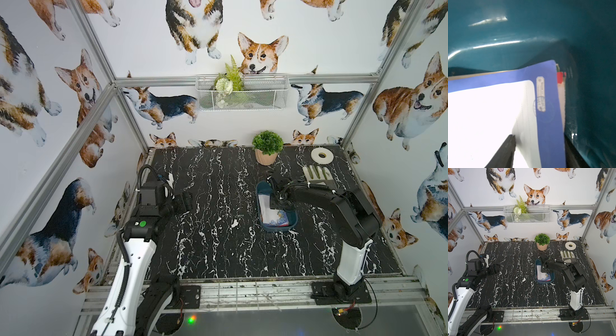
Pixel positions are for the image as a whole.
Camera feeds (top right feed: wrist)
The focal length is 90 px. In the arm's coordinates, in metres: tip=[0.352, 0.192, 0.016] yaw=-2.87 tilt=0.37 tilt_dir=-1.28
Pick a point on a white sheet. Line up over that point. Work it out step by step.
White sheet: pixel (472, 116)
Going straight down, the gripper lands at: (538, 138)
Offset right in the image ~ -0.057 m
Offset up in the image ~ 0.025 m
Image right, in the arm's axes = (cos(yaw), sin(yaw)) = (cos(-2.87), sin(-2.87)) = (-0.963, -0.268)
Image up, in the arm's axes = (-sin(yaw), cos(yaw)) = (0.268, -0.963)
Move = offset right * image right + offset up * image up = -0.057 * (-0.963, -0.268) + 0.025 * (0.268, -0.963) = (0.062, -0.009) m
New position = tip + move = (0.352, 0.192) + (0.062, -0.009) = (0.414, 0.183) m
Distance to move = sqrt(0.062**2 + (-0.009)**2) = 0.063 m
Lined up to begin with (within 0.02 m)? 0.063 >= 0.02, so no
